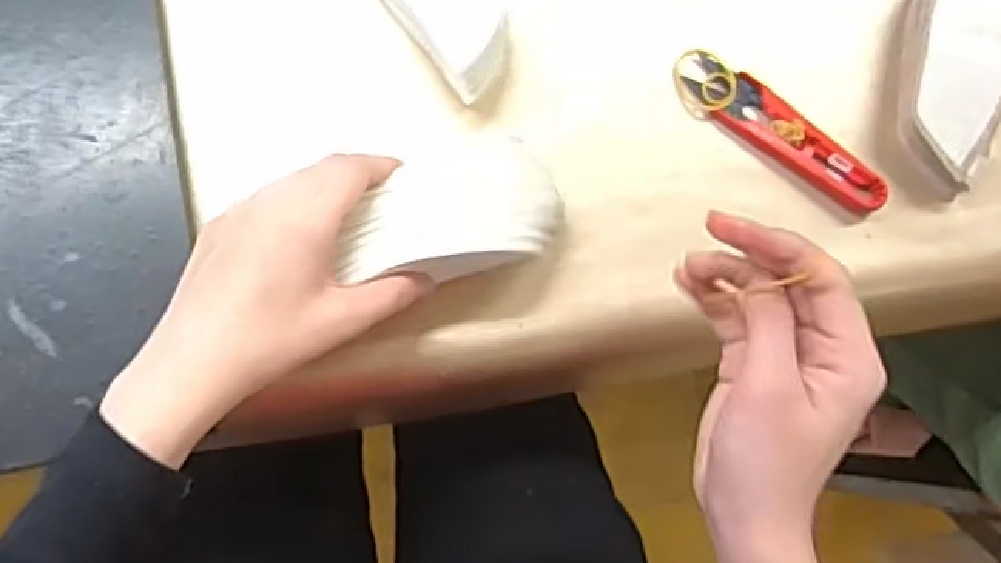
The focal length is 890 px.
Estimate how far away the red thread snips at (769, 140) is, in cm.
46.5
